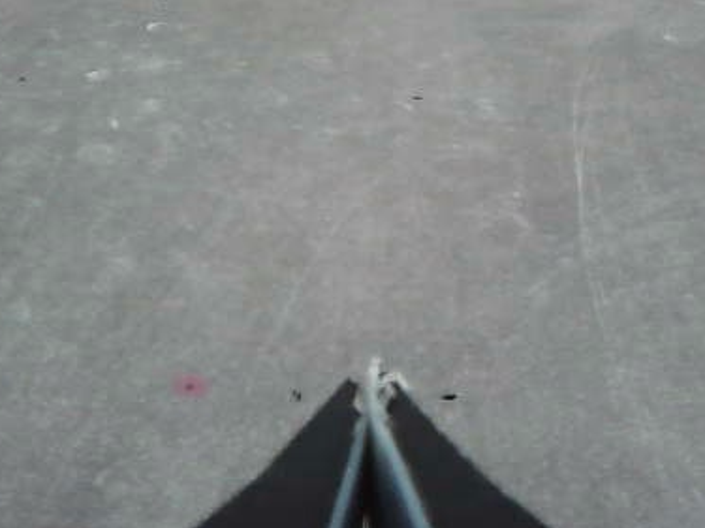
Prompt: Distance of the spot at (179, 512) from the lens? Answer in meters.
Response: 0.255 m

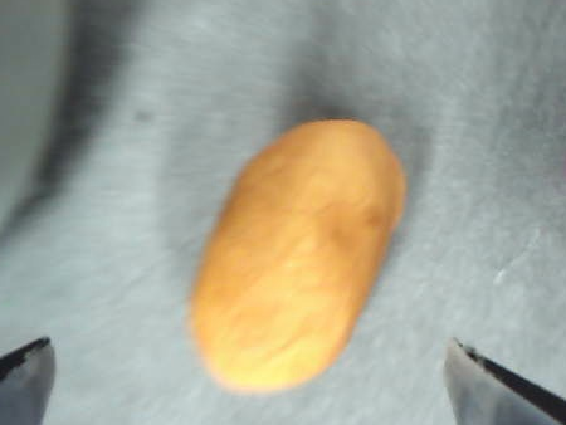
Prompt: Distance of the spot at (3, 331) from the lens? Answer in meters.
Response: 0.240 m

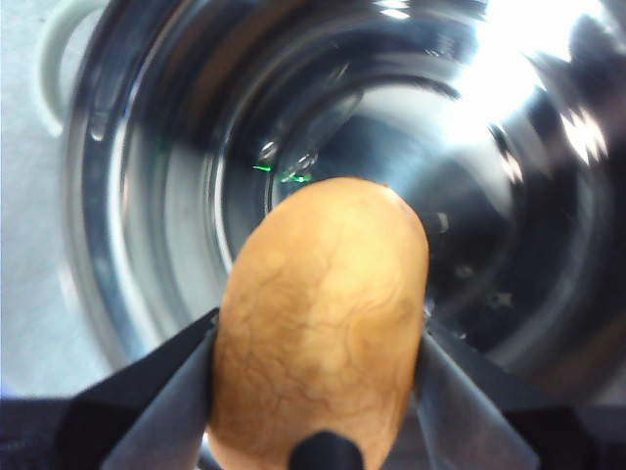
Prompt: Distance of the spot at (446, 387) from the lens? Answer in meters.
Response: 0.101 m

